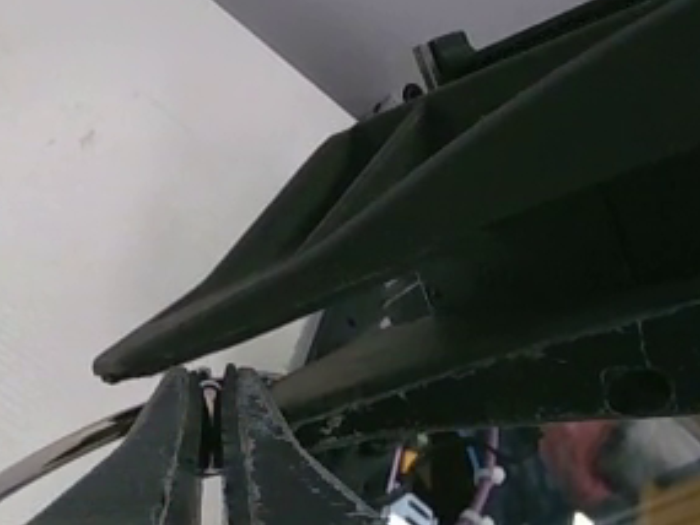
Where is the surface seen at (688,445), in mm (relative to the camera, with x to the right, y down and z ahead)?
(282, 154, 852)

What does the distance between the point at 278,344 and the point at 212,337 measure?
402mm

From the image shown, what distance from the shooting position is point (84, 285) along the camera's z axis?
18.90 inches

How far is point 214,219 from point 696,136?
449 mm

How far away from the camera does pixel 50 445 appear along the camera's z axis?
0.42 metres

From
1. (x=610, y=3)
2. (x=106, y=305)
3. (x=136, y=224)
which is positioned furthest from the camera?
(x=136, y=224)

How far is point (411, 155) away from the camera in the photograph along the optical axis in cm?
18.4

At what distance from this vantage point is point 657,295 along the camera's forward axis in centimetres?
15.4

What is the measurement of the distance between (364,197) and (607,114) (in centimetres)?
4.7

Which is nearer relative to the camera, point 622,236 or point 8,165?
point 622,236

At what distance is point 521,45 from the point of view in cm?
19.6

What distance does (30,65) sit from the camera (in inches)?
21.09

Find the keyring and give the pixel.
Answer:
(11, 484)

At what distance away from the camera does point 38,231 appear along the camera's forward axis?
1.569 feet

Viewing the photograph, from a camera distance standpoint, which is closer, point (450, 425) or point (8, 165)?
point (450, 425)

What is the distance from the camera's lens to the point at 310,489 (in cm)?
9.5

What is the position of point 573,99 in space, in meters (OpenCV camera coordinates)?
(0.032, -0.024, 0.146)

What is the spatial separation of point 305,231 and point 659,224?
2.58 inches
